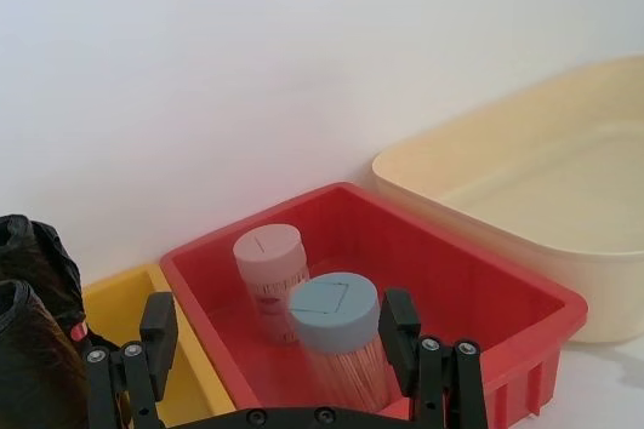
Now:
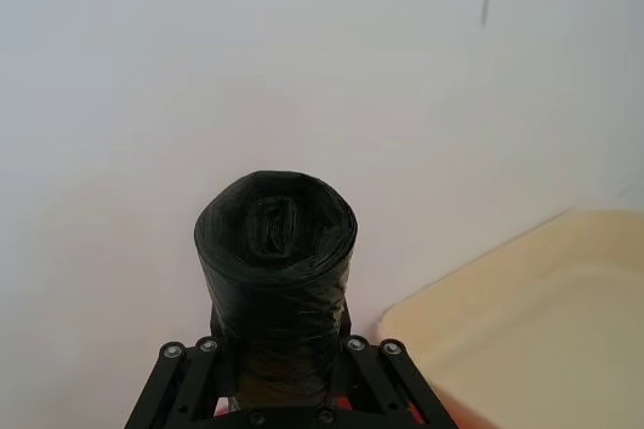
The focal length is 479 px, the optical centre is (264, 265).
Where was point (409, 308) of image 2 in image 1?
[405, 156]
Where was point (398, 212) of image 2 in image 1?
[392, 50]
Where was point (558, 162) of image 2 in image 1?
[582, 15]
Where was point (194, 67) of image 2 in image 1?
out of view
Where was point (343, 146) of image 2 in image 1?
out of view
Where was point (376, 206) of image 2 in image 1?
[367, 40]
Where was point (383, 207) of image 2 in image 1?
[375, 42]
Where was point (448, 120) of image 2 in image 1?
out of view
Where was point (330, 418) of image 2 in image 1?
on the gripper
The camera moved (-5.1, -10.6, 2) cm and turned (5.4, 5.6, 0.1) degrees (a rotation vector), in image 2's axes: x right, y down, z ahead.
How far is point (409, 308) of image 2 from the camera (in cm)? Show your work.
Match in image 1: (405, 156)
Lens distortion: small
With the camera's turn undone = (405, 156) rotated by (-5.4, -5.6, -0.1) degrees = (353, 204)
Disparity in y = 204 - 308 = -104 px
Pixels from centre = 204 - 265 = -61 px
Depth = (focal length × move down - pixels from centre × move ahead) / disparity = (479 × (-10.6) - (-61) × 2) / (-104) = (-5077.4 - (-122)) / (-104) = -4955.4 / (-104) = 47.6 cm
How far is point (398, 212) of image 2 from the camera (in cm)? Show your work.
Match in image 1: (392, 50)
Lens distortion: small
With the camera's turn undone = (392, 50) rotated by (-5.4, -5.6, -0.1) degrees = (339, 106)
Disparity in y = 106 - 212 = -106 px
Pixels from centre = 106 - 265 = -159 px
Depth = (focal length × move down - pixels from centre × move ahead) / disparity = (479 × (-10.6) - (-159) × 2) / (-106) = (-5077.4 - (-318)) / (-106) = -4759.4 / (-106) = 44.9 cm
